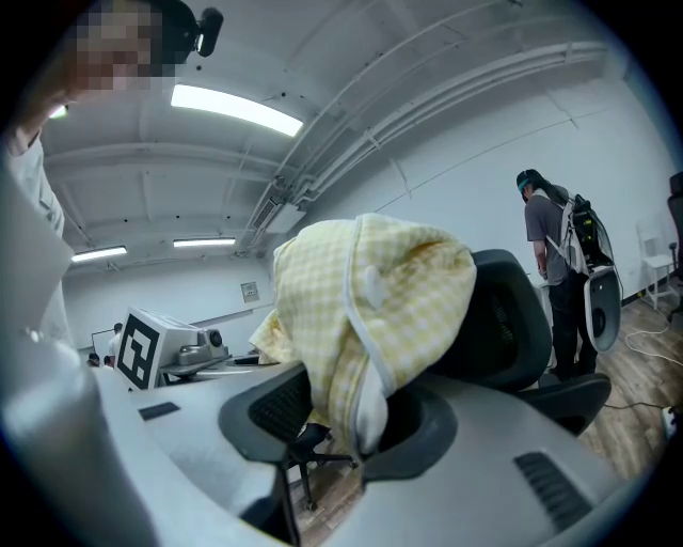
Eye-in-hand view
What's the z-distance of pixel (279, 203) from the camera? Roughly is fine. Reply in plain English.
Relative to the camera, pixel (279, 203) sits at a depth of 2.4m.
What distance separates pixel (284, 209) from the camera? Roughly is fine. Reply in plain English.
Along the camera's viewing axis, pixel (284, 209) is 2.5m out.
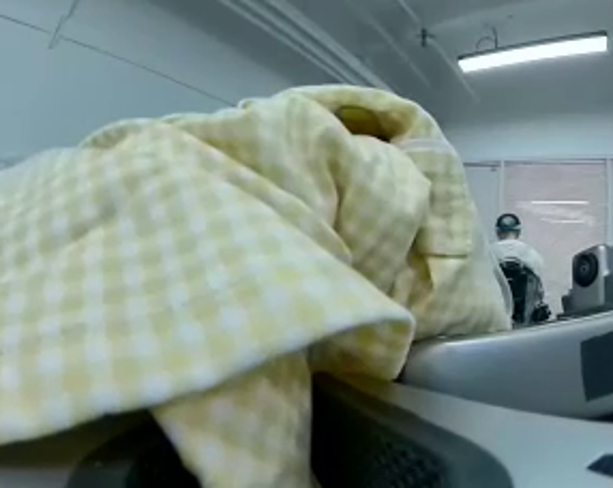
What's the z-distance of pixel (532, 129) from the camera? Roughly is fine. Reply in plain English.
Relative to the camera, pixel (532, 129) sits at a depth of 2.9m.
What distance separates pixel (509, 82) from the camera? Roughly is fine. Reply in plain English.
Along the camera's viewing axis, pixel (509, 82) is 3.0m out.
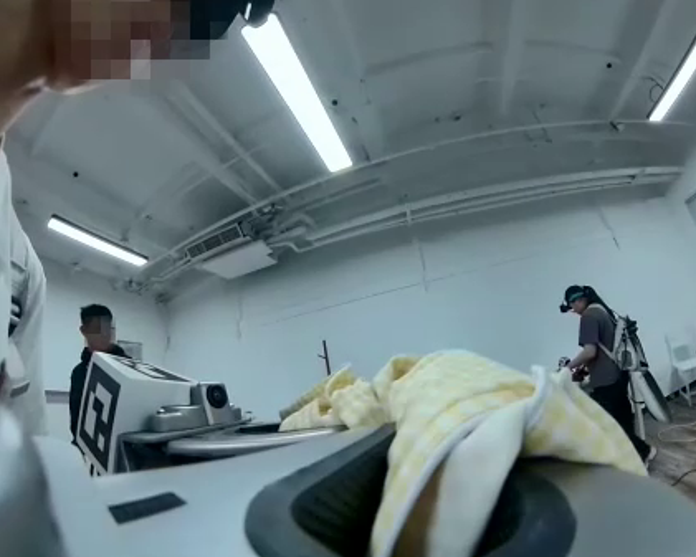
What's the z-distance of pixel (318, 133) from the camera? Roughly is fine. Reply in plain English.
Relative to the camera, pixel (318, 133) sits at a depth of 1.6m.
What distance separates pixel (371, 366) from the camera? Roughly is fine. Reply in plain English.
Along the camera's viewing axis, pixel (371, 366) is 2.5m out.
